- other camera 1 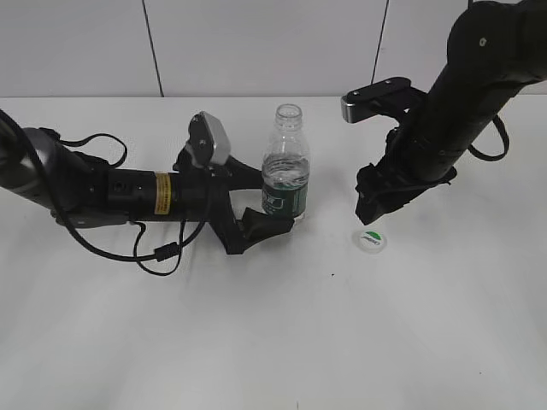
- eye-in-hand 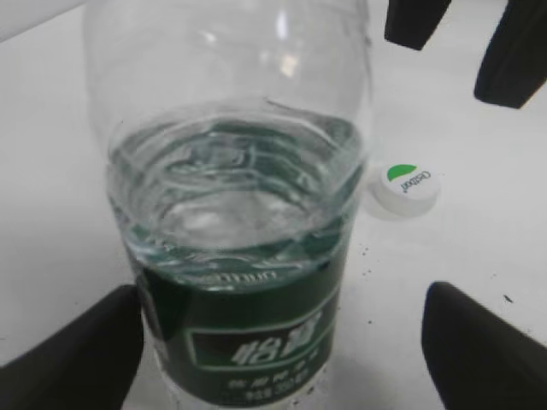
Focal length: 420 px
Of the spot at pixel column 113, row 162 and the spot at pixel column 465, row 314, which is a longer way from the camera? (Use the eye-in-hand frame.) the spot at pixel column 113, row 162
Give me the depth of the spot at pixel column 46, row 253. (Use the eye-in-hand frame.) approx. 20.0 cm
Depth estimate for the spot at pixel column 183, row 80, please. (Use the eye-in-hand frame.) approx. 33.0 cm
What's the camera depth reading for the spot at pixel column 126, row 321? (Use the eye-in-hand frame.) approx. 10.7 cm
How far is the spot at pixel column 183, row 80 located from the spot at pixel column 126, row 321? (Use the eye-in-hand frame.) approx. 25.5 cm
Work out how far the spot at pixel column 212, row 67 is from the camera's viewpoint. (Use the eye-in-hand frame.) approx. 34.8 cm
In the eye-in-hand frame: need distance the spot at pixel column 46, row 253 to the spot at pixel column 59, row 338 approx. 12.7 cm
